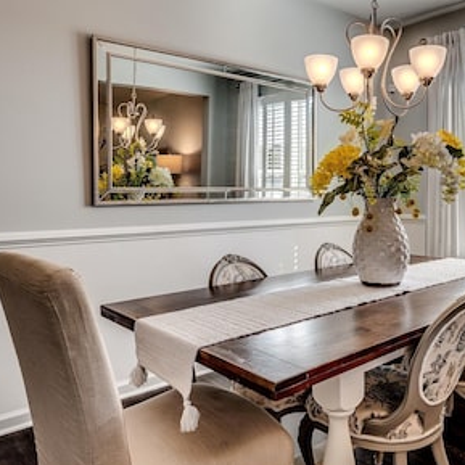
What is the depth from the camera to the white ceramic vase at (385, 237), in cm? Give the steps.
Opposite edges: (381, 198), (381, 286)
Actual size across the line of sight ≈ 37.8 cm
Apparent size = 286 − 198 = 88 px
Focal length ≈ 480 px
Distance from the camera = focal length × actual size / apparent size = 480 × 37.8 / 88 = 206.2 cm
